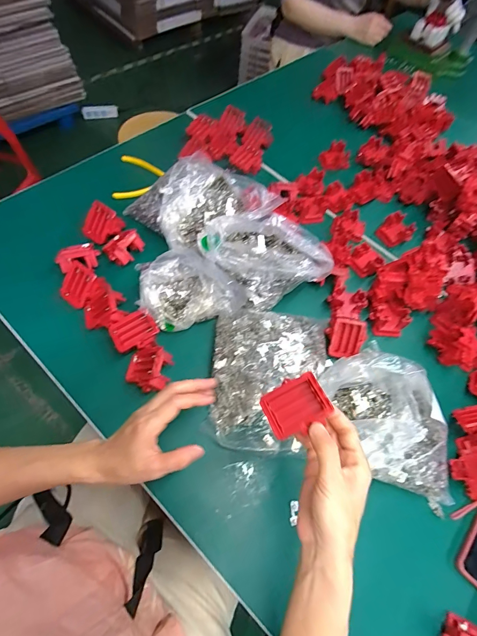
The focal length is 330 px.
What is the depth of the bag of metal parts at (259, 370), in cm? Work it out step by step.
Endpoints: (269, 311), (269, 452)
Actual span ≈ 20.8 cm
Span in the image = 452 - 311 = 141 px
Distance = focal length · actual span / span in the image = 330 · 20.8 / 141 = 48.7 cm
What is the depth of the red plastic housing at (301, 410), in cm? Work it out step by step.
Endpoints: (269, 425), (323, 390)
Actual span ≈ 6.8 cm
Span in the image = √((323 - 269)² + (425 - 390)²) = 64 px
Distance = focal length · actual span / span in the image = 330 · 6.8 / 64 = 35.1 cm
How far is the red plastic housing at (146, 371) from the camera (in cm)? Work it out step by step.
Endpoints: (149, 345), (149, 393)
Actual span ≈ 7.0 cm
Span in the image = 393 - 345 = 48 px
Distance = focal length · actual span / span in the image = 330 · 7.0 / 48 = 48.1 cm
